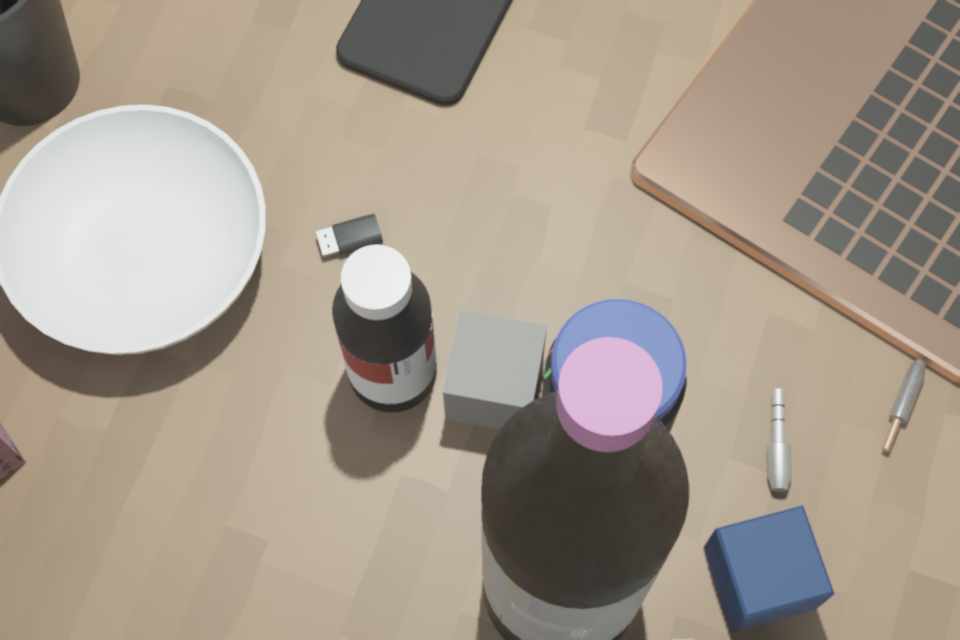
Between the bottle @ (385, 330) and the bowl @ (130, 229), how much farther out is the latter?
around 12.4 cm

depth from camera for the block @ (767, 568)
around 66.0 cm

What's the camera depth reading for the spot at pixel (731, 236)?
around 75.7 cm

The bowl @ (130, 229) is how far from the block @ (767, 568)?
around 37.0 cm

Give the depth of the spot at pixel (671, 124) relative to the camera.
around 77.8 cm

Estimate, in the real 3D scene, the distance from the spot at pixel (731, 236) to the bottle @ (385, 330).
around 21.4 cm

